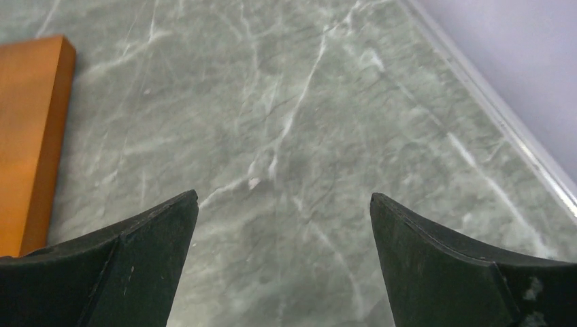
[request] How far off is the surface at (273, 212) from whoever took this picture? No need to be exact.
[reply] Roughly 20 cm
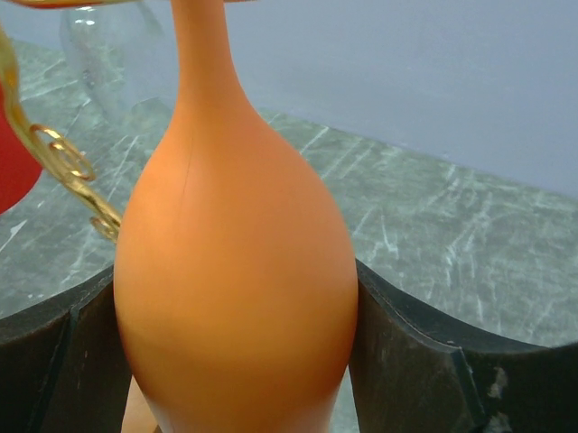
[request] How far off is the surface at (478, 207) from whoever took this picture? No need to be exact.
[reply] Roughly 46 cm
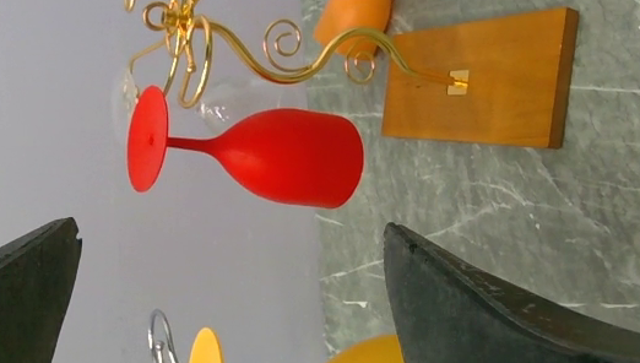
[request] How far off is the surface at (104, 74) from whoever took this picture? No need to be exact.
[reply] Roughly 65 cm
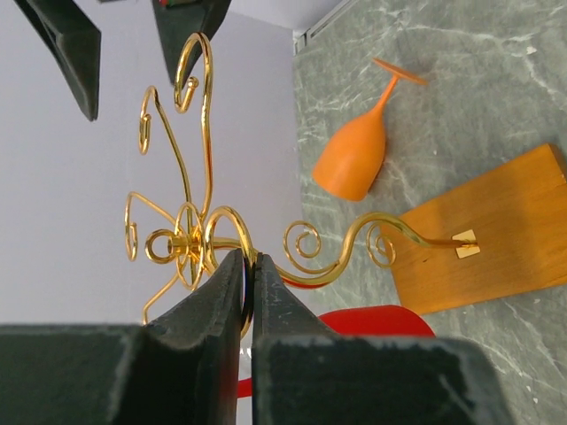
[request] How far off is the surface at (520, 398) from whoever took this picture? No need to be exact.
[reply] Roughly 38 cm
